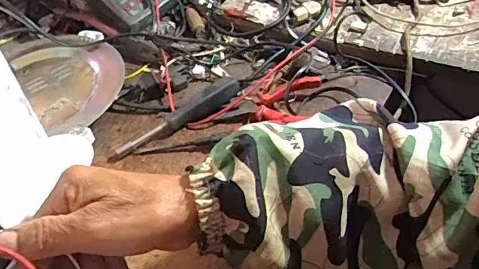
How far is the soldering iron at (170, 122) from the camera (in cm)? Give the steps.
Edge pixels: (110, 162), (239, 81)
True size across the view ≈ 17.8 cm
Apparent size = √((239 - 110)² + (162 - 81)²) = 152 px
Focal length ≈ 440 px
Depth = focal length × true size / apparent size = 440 × 17.8 / 152 = 51.5 cm
